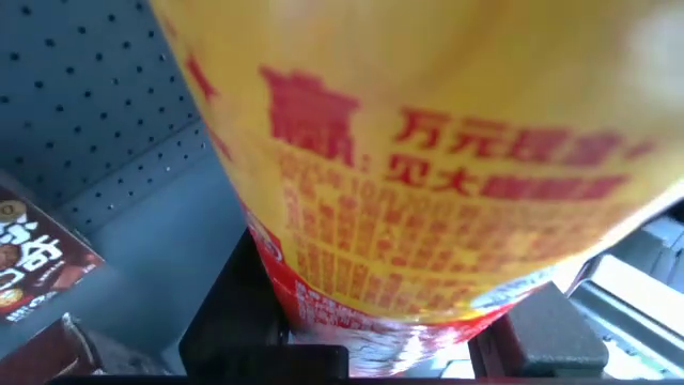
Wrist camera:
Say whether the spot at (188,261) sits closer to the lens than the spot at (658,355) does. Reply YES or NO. YES.
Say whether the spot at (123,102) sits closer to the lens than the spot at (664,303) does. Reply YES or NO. YES.
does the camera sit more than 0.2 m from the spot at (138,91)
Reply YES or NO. YES.
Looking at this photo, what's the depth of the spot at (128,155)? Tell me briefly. It's about 0.365 m away.
